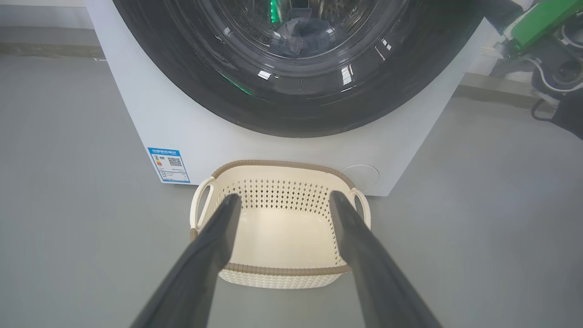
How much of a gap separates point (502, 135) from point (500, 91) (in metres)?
0.38

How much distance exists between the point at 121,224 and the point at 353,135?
0.51 metres

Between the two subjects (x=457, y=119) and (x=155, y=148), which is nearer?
(x=155, y=148)

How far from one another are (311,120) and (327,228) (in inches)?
10.20

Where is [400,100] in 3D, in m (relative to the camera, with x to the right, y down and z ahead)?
(0.161, -0.089, 0.326)

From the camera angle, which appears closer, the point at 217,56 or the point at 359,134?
the point at 217,56

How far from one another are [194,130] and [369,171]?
370 mm

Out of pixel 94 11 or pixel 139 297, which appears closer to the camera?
pixel 94 11

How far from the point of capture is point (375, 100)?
32.7 centimetres

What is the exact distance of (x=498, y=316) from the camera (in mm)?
392

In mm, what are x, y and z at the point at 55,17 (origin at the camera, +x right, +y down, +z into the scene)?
(-1108, -675, 955)

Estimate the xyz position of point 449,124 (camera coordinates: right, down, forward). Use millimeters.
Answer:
(663, -154, 924)

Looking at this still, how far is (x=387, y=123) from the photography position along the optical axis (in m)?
0.40

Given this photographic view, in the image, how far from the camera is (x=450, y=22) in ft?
0.86

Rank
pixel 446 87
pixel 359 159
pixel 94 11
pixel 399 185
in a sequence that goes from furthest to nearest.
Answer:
1. pixel 399 185
2. pixel 359 159
3. pixel 446 87
4. pixel 94 11

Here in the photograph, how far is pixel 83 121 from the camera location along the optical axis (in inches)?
26.20

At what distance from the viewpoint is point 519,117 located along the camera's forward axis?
1.07 m

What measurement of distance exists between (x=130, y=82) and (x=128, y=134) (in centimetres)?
38.6

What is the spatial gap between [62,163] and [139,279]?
41.4cm

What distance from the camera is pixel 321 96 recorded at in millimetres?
338

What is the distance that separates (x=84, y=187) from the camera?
1.669 ft

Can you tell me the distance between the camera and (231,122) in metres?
0.40

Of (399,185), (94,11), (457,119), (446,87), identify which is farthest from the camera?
(457,119)
